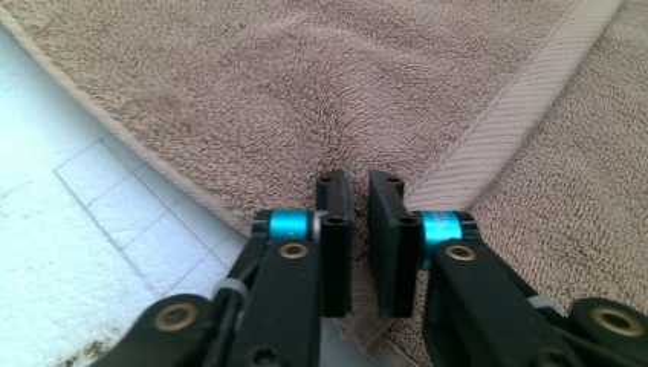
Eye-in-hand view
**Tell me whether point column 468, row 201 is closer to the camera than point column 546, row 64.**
yep

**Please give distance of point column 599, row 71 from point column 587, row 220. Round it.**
4 inches

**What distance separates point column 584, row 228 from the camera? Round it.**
4 inches

